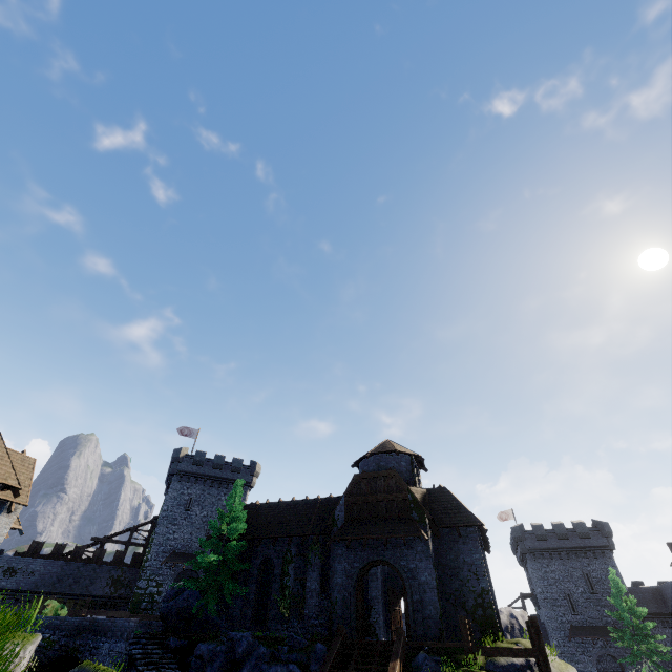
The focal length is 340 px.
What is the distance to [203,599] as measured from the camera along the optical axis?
868 inches

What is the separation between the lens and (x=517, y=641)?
18.0m

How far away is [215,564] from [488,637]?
57.0 feet

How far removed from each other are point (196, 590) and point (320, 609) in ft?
28.0

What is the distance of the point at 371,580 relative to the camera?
2698 cm

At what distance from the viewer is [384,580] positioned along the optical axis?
29031 millimetres

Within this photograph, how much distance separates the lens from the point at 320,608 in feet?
73.5

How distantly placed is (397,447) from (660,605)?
137ft

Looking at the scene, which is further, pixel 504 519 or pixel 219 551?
pixel 504 519

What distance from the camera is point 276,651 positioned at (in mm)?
16562

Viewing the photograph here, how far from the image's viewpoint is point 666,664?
1483 inches

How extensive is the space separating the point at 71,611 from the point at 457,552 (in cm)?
3607

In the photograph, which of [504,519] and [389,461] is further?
[504,519]

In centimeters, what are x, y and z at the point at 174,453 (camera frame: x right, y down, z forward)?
(-2130, 1547, 4441)

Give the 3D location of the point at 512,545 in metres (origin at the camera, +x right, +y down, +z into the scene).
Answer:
(26.72, 31.64, 50.75)

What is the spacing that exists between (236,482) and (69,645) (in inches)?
494

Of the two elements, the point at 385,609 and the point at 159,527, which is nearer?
the point at 385,609

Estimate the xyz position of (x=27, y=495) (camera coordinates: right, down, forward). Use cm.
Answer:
(-2003, 1034, 2184)

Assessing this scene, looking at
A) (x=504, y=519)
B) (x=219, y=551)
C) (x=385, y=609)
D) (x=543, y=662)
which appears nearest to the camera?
(x=543, y=662)

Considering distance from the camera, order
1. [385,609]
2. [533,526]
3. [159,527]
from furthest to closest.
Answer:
[533,526] → [159,527] → [385,609]

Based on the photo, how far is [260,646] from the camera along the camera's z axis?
16359 mm

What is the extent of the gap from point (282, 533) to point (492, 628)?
14.9 m

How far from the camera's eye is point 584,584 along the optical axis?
41.8 meters
